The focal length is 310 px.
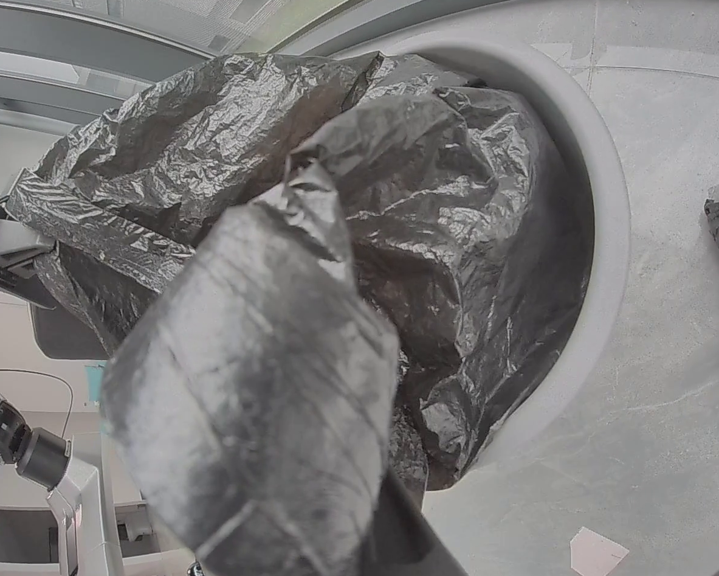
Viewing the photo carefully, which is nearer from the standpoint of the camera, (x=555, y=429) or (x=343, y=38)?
(x=555, y=429)

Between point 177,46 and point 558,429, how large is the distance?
1.377 meters

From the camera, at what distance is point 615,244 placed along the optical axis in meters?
0.074

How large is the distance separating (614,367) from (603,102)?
25.6cm

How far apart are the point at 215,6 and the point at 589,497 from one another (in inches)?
44.63

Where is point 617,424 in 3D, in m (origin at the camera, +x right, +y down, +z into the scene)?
(0.234, 0.124, 0.229)

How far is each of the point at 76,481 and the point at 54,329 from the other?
228mm

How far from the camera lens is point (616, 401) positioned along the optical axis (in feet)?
0.763

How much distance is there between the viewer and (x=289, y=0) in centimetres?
53.7

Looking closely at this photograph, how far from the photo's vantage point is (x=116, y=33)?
68.0cm

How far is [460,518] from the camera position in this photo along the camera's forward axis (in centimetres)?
33.5

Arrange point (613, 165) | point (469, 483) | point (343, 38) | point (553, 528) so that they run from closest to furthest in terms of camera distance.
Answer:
point (613, 165) < point (553, 528) < point (469, 483) < point (343, 38)

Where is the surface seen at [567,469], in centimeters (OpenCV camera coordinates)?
(20.5, 17.9, 25.6)

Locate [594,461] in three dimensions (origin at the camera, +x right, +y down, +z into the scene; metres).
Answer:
(0.223, 0.164, 0.238)

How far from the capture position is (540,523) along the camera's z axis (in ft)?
0.863

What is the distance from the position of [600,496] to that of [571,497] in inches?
1.18

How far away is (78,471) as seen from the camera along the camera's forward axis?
12.07 inches

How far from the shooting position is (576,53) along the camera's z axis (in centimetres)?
25.5

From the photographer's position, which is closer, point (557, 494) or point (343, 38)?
point (557, 494)

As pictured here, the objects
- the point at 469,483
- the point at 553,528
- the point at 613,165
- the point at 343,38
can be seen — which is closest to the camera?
the point at 613,165

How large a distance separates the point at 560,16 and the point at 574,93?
35.7cm

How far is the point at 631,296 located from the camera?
0.231 m
